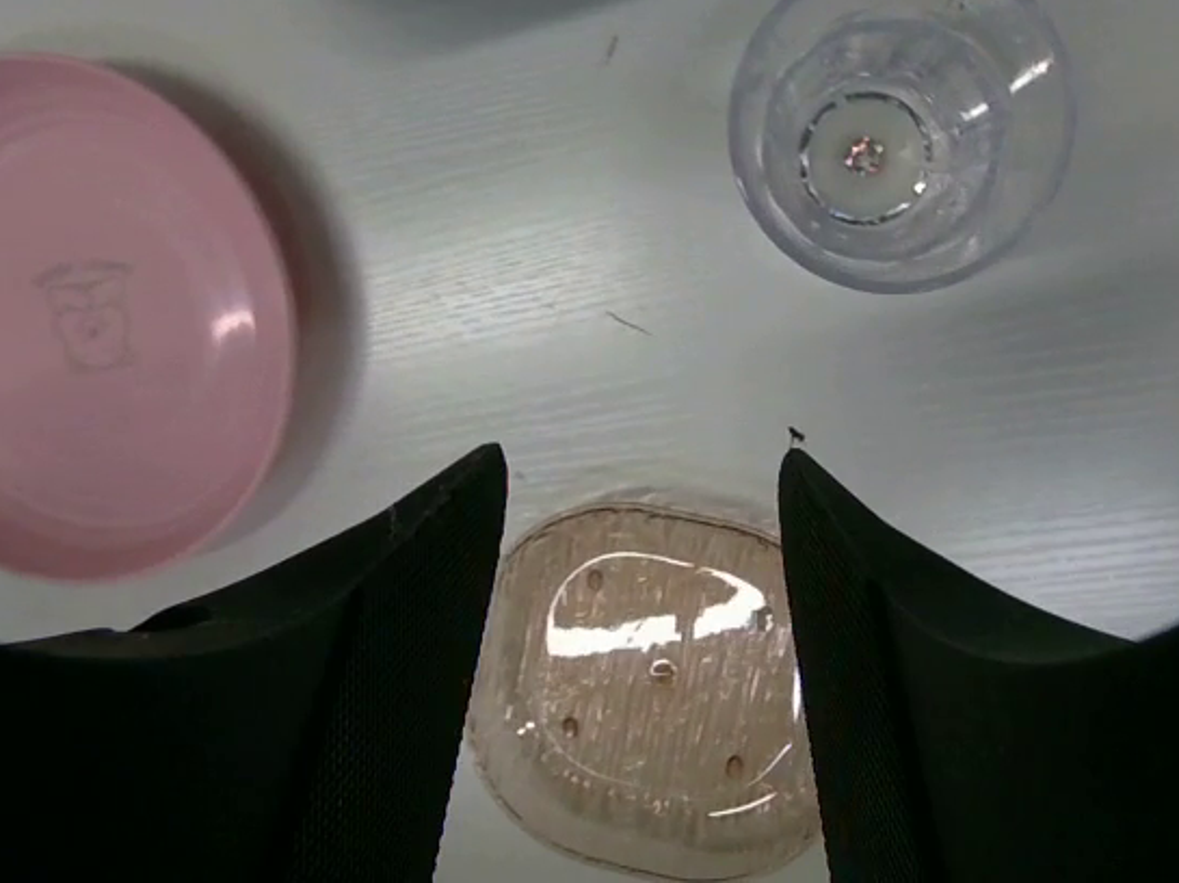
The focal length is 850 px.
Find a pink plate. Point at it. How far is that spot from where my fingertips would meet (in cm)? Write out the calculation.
Where the fingertips would meet: pixel (639, 466), depth ~ 14.9 cm
Pink plate: pixel (130, 347), depth ~ 33.5 cm
Ahead = object depth - fingertip depth = 33.5 - 14.9 = 18.6 cm
Right of the fingertips ~ -21.0 cm
Down from the fingertips ~ -2.3 cm
Total distance = sqrt(ahead**2 + right**2 + down**2) = sqrt(18.6**2 + (-21.0)**2 + (-2.3)**2) = 28.1 cm
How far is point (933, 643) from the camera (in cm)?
6.8
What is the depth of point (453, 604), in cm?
11.5
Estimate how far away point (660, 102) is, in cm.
29.8
